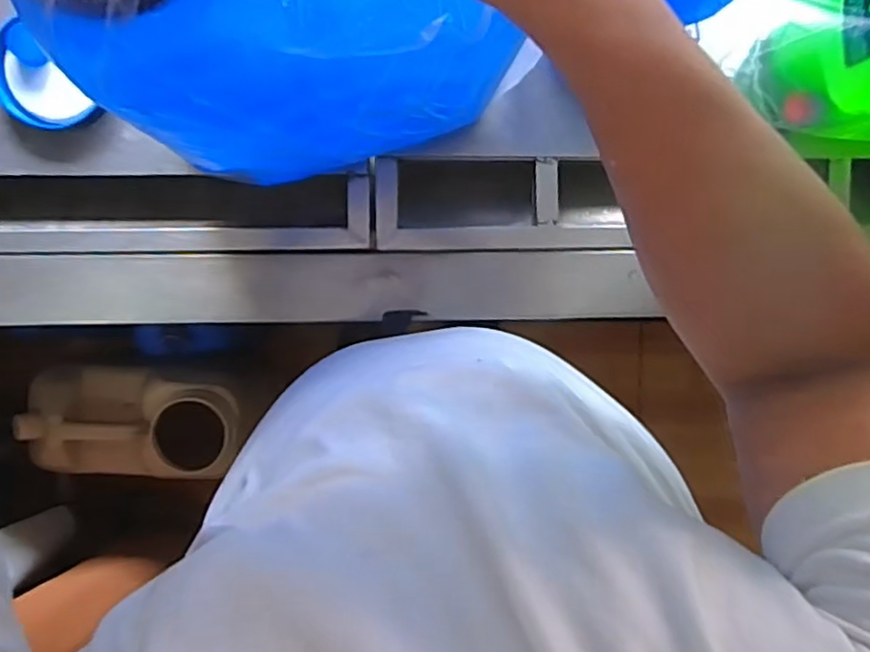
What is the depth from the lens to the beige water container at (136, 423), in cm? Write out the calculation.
Edge pixels: (15, 417), (250, 430)
Physical span across the line of sight ≈ 35.8 cm
Span in pixels = √((250 − 15)² + (430 − 417)²) = 235 px
Focal length ≈ 660 px
Depth = focal length × physical span ÷ span in pixels = 660 × 35.8 ÷ 235 = 100.5 cm
